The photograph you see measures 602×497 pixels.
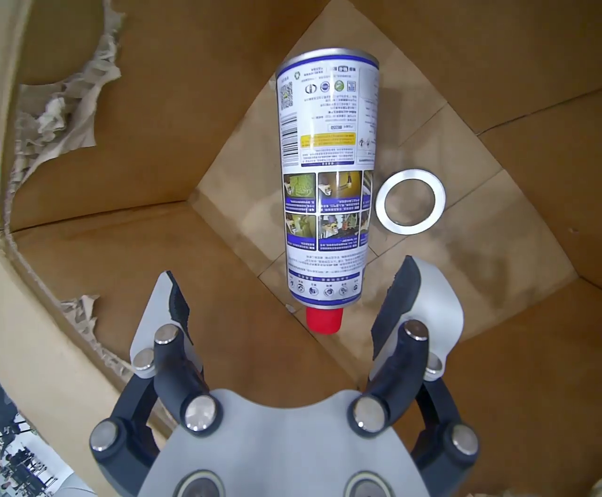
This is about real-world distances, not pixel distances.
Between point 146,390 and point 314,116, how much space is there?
15.2 cm

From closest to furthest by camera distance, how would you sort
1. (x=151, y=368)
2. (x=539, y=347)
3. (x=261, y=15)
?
(x=151, y=368)
(x=261, y=15)
(x=539, y=347)

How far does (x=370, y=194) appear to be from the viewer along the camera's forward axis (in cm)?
15.6

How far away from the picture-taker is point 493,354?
0.576 feet

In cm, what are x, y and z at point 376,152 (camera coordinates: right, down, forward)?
(6.7, -7.9, 18.1)

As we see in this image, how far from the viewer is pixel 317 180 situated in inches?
5.60

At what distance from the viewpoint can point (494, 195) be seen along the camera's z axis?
162 millimetres

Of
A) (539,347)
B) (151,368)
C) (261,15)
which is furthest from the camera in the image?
(539,347)

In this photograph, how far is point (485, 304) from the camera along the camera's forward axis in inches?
7.42

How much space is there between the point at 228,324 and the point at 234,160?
15.3 centimetres

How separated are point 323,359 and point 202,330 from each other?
0.138 m

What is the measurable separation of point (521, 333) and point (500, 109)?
0.171 metres

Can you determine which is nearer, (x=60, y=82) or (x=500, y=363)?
(x=60, y=82)

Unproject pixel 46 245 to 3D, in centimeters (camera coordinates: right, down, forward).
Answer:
(-14.7, -0.3, 12.6)

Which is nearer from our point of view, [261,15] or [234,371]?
[261,15]

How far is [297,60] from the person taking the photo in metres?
0.122

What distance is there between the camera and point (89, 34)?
0.072 meters

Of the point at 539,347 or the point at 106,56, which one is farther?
the point at 539,347

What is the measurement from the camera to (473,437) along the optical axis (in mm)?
60

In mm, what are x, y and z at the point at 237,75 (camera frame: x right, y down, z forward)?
(-38, -117, 145)

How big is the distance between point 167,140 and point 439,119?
7.70 inches

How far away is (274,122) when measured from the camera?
19.7 centimetres

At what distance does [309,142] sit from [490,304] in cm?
20.3
